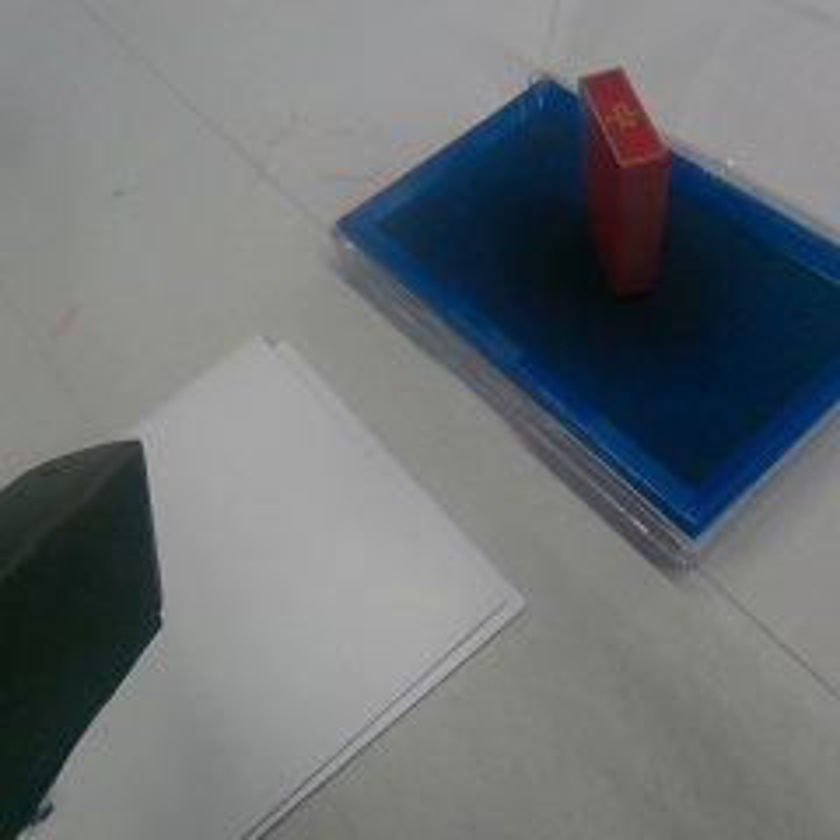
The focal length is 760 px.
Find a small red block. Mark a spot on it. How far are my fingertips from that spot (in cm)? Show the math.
Where the fingertips would meet: pixel (520, 463), depth ≈ 11.2 cm
Small red block: pixel (624, 152), depth ≈ 15.7 cm
Forward = object depth − fingertip depth = 15.7 − 11.2 = 4.5 cm
Right of the fingertips ≈ 2.5 cm
Down from the fingertips ≈ -6.2 cm
Straight-line distance = √(forward² + right² + down²) = √(4.5² + 2.5² + (-6.2)²) = 8.1 cm
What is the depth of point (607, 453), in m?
0.172
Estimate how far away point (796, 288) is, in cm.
18.5
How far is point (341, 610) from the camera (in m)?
0.176
